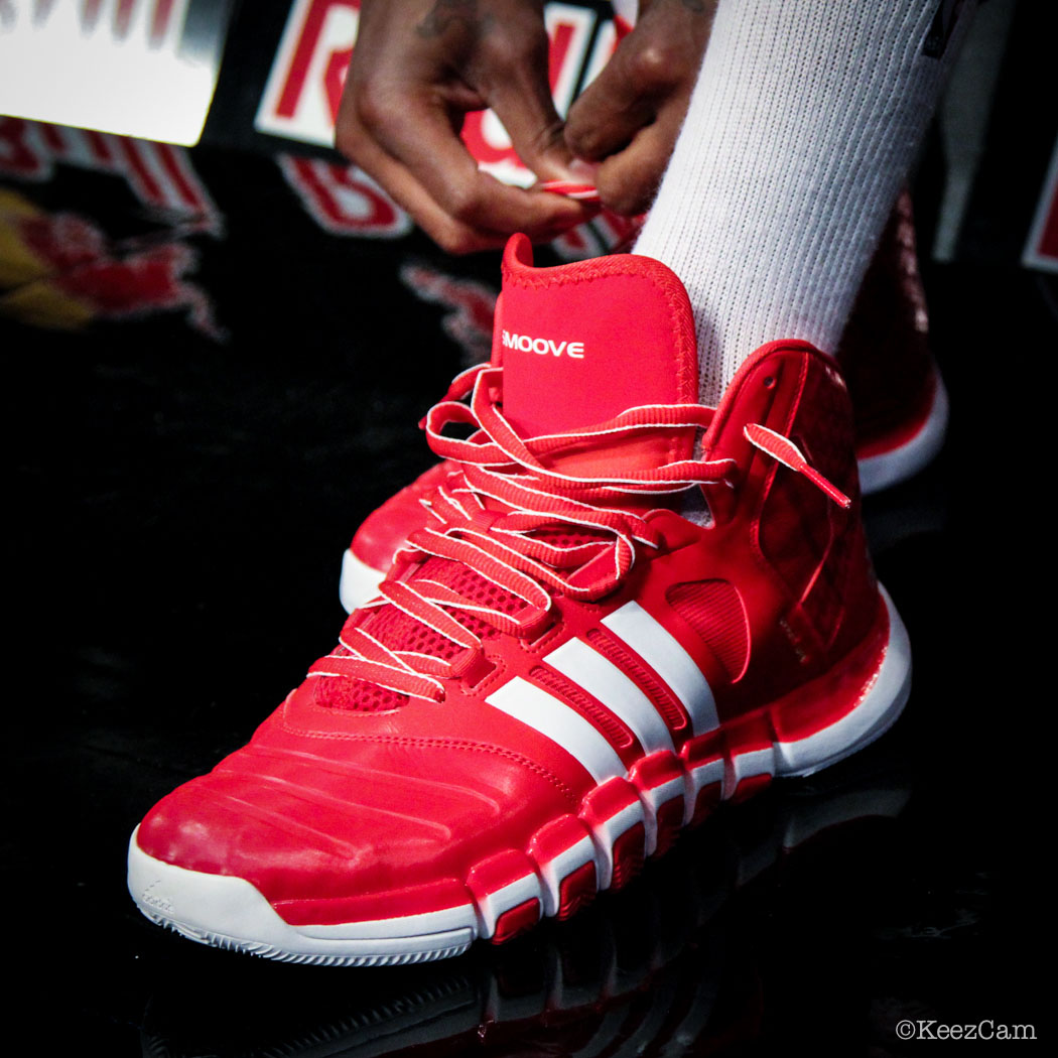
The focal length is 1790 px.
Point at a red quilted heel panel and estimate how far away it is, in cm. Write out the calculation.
Pixel: (817, 520)
Endpoints: (810, 357), (829, 647)
Size in the image = √((829 - 810)² + (647 - 357)²) = 291 px
Real size ≈ 11.5 cm
Distance = focal length × real size / size in the image = 1790 × 11.5 / 291 = 70.7 cm
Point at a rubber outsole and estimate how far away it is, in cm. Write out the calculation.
Pixel: (546, 853)
Endpoints: (149, 917), (901, 711)
Size in the image = √((901 - 149)² + (917 - 711)²) = 780 px
Real size ≈ 27.1 cm
Distance = focal length × real size / size in the image = 1790 × 27.1 / 780 = 62.2 cm
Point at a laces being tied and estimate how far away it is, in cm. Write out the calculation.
Pixel: (520, 534)
Endpoints: (308, 674), (710, 411)
Size in the image = √((710 - 308)² + (674 - 411)²) = 480 px
Real size ≈ 17.9 cm
Distance = focal length × real size / size in the image = 1790 × 17.9 / 480 = 66.8 cm
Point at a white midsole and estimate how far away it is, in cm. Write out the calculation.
Pixel: (467, 923)
Endpoints: (144, 912), (901, 711)
Size in the image = √((901 - 144)² + (912 - 711)²) = 783 px
Real size ≈ 26.1 cm
Distance = focal length × real size / size in the image = 1790 × 26.1 / 783 = 59.7 cm
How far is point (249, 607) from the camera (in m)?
0.810
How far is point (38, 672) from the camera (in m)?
0.748
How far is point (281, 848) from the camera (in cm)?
59.4
